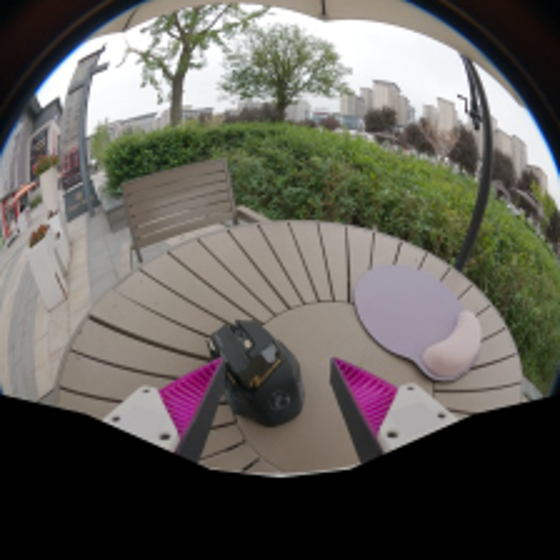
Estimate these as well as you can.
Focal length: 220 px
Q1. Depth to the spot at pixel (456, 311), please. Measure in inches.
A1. That's 11.5 in.

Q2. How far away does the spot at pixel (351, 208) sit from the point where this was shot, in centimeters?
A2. I'd estimate 165.1 cm.

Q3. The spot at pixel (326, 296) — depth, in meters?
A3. I'd estimate 0.328 m.

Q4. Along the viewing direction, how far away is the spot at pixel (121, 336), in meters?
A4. I'd estimate 0.240 m.

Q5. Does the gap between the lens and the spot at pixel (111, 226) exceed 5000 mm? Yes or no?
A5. no

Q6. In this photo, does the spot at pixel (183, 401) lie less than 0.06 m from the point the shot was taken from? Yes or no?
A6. no

